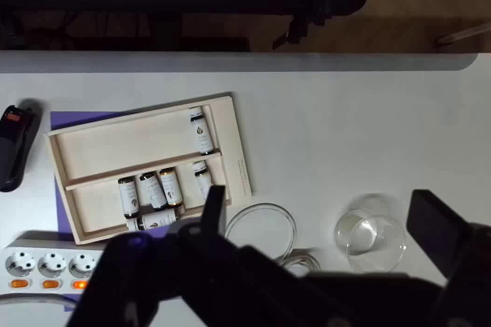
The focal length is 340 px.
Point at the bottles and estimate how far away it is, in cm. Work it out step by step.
Location: (201, 134)
Opposite edges: (194, 107), (208, 154)
Span in the image = √((208 - 194)² + (154 - 107)²) = 49 px
Actual span ≈ 7.8 cm
Depth = focal length · actual span / span in the image = 340 · 7.8 / 49 = 54.1 cm
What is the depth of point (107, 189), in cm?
54.9
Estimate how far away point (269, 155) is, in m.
0.61
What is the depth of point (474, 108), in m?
0.70
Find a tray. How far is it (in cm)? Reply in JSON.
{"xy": [234, 151], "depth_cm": 56.9}
